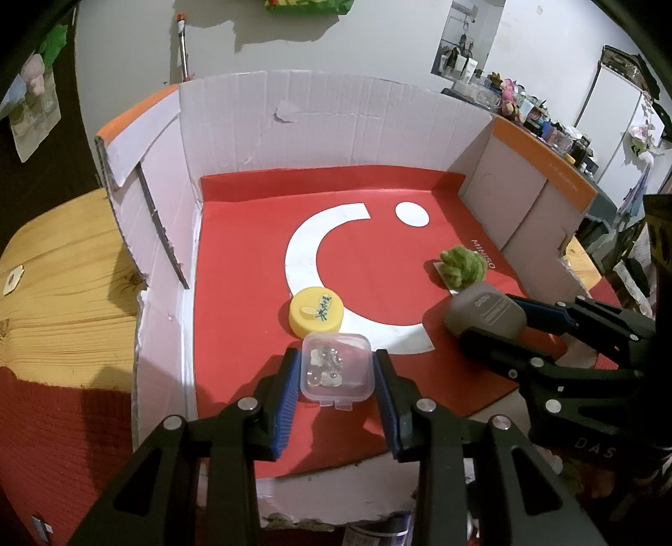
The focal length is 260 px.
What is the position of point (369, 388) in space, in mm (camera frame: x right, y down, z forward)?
(15, 43, 108)

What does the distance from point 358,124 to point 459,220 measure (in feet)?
0.43

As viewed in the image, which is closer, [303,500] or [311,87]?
[303,500]

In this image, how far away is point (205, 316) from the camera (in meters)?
0.14

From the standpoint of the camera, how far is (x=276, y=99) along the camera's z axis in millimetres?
144

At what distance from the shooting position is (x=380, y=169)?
211 millimetres

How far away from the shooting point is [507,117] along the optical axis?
84.5cm

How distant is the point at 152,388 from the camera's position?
0.259ft

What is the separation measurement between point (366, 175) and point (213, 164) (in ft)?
0.43

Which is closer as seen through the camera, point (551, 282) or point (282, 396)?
point (282, 396)

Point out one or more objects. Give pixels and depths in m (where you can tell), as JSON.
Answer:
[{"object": "clear case", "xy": [336, 371]}, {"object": "box", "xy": [318, 122], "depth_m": 0.167}]

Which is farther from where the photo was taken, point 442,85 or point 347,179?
point 442,85

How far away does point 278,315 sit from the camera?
0.14 meters

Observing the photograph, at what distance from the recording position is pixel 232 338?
0.431 feet

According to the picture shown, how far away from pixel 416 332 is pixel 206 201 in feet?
0.63

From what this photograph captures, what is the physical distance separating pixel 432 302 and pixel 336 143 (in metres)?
0.14

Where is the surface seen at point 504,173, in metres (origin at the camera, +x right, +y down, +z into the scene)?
(0.160, -0.112, 0.190)

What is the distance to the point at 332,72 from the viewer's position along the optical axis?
13.7 cm
